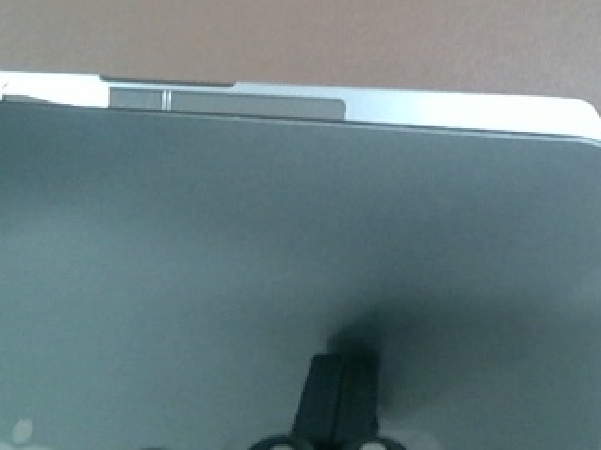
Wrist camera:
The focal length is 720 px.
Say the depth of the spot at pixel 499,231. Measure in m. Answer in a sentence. The distance from the camera to the spot at pixel 499,231 comes out to 0.150 meters.
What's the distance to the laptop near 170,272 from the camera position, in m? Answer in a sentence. The camera is separated from the laptop near 170,272 by 0.172 meters.
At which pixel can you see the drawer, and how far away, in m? I don't see any drawer in this image.
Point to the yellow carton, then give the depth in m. This image doesn't seem to have a yellow carton in it.
